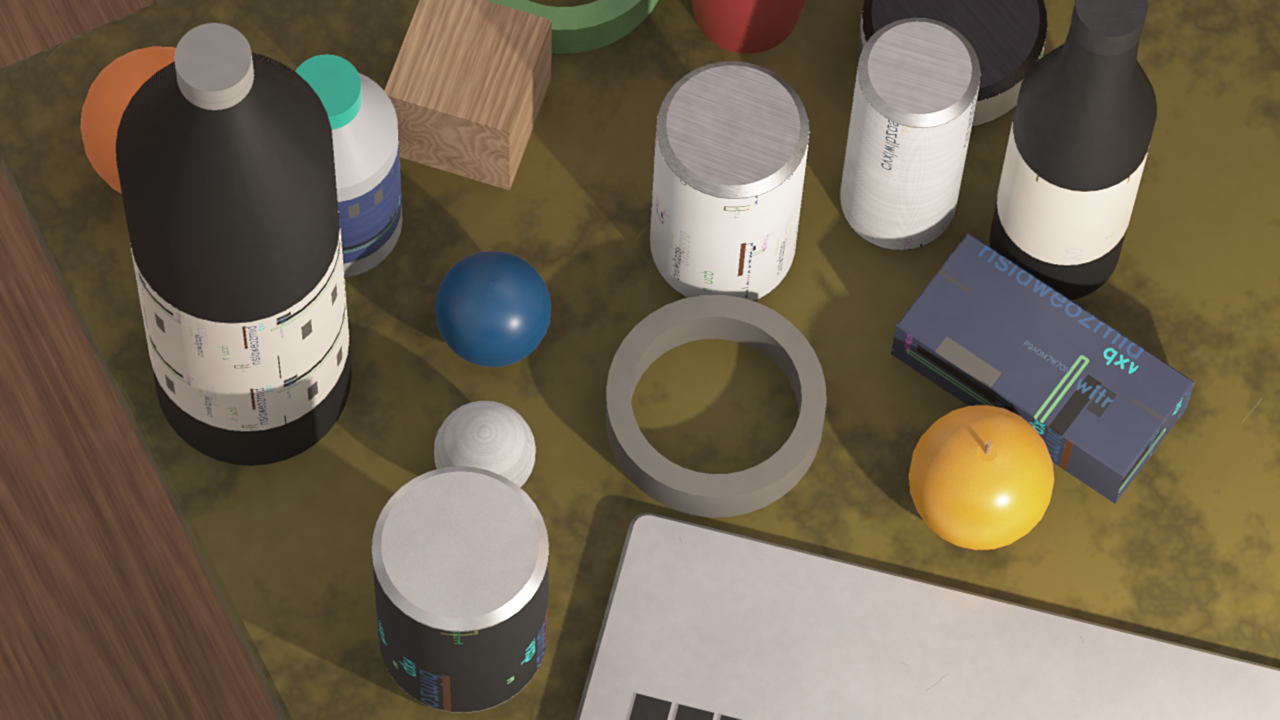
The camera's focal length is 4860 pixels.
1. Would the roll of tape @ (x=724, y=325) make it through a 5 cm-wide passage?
No
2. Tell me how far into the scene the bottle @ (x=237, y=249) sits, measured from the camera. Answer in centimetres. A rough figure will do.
195 cm
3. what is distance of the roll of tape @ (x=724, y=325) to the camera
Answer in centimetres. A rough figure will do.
218 cm
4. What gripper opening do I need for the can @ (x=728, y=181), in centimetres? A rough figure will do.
6 cm
